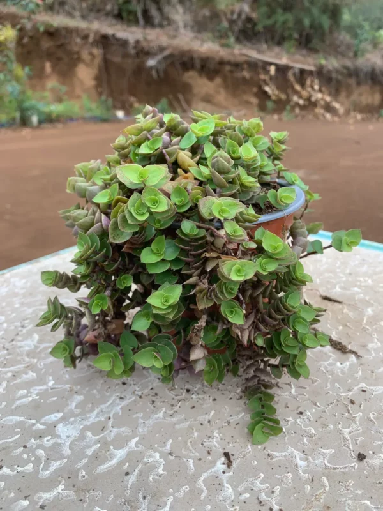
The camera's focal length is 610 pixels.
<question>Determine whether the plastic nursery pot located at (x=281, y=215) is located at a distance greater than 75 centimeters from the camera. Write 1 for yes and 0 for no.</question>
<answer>0</answer>
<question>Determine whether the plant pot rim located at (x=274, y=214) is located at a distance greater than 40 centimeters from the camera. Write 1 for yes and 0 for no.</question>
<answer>1</answer>
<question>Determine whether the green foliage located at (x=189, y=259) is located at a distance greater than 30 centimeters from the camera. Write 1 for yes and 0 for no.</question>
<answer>1</answer>
